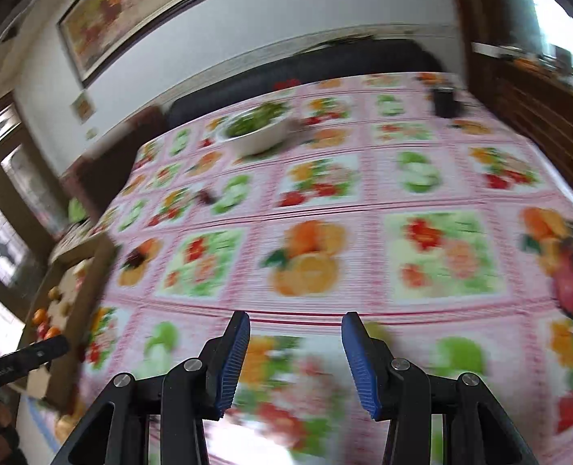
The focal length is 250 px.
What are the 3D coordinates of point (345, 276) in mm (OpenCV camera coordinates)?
(48, 35, 197)

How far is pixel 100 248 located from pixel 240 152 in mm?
287

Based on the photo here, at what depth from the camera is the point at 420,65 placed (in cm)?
105.5

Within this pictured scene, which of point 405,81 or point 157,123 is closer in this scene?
point 405,81

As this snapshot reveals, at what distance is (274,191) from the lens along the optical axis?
0.32 metres

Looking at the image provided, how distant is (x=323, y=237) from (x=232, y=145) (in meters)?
0.25

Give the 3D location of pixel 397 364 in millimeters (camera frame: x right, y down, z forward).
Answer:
(37, 44, 70)

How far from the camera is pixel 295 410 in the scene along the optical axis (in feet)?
0.42

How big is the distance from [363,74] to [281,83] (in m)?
0.48

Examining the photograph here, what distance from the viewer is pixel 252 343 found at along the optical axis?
17.7 cm

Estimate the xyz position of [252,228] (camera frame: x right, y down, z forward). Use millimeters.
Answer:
(-38, -5, 280)

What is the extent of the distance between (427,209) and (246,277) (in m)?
0.19

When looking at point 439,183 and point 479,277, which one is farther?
point 439,183

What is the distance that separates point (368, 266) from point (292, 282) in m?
0.07

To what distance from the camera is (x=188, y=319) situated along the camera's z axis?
8.40 inches

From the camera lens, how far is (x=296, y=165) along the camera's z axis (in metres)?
0.35

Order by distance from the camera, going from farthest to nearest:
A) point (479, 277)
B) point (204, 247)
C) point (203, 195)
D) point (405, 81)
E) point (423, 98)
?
point (405, 81) → point (423, 98) → point (203, 195) → point (204, 247) → point (479, 277)

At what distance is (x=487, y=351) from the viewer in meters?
0.11

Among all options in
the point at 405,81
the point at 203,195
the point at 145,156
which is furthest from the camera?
the point at 145,156

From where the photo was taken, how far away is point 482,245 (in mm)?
167

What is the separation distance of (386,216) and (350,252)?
0.06 metres

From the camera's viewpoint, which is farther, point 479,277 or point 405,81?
point 405,81

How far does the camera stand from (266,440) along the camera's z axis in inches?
4.57
